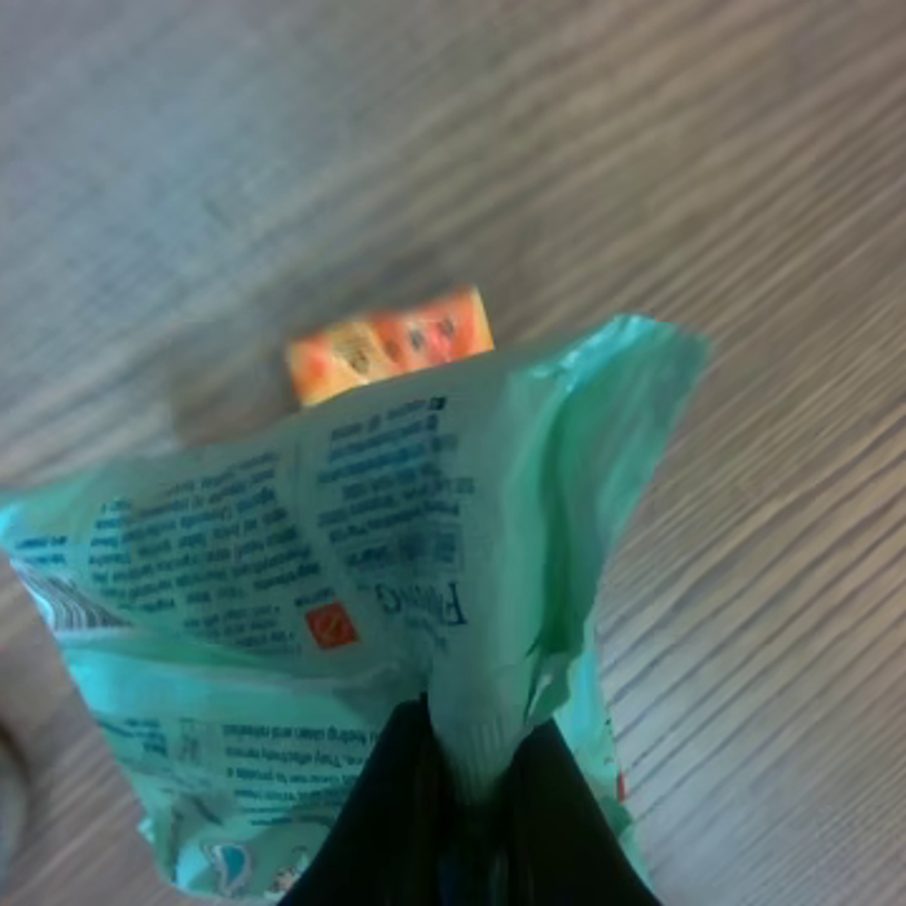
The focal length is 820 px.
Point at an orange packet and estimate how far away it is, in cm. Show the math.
Position in the image: (388, 341)
Opposite edges: (290, 372), (485, 314)
Span in the image = √((485 - 290)² + (372 - 314)²) = 203 px
Actual span ≈ 5.5 cm
Distance = focal length × actual span / span in the image = 820 × 5.5 / 203 = 22.2 cm
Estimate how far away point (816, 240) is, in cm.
26.7
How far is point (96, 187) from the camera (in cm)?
21.5
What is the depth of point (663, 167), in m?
0.251
